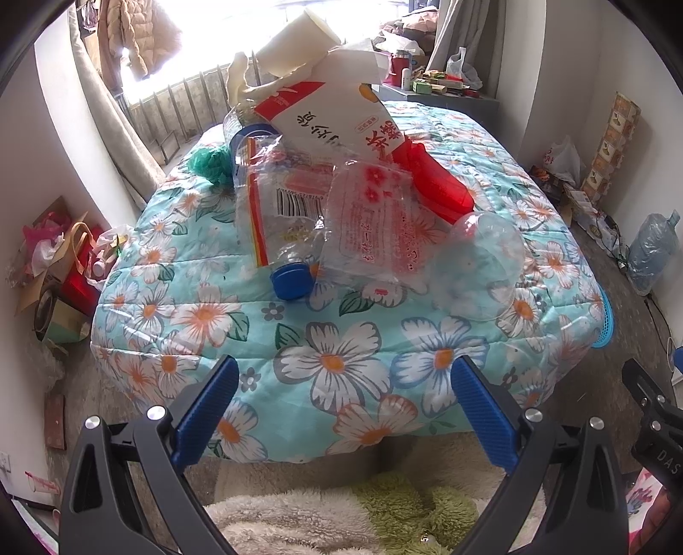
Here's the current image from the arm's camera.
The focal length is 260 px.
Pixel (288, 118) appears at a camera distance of 225 millimeters.
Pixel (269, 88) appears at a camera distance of 216 millimeters.
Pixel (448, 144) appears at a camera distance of 340 millimeters.
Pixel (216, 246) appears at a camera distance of 236 millimeters.
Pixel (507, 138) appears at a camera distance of 1033 millimeters.
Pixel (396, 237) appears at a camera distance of 206 millimeters.
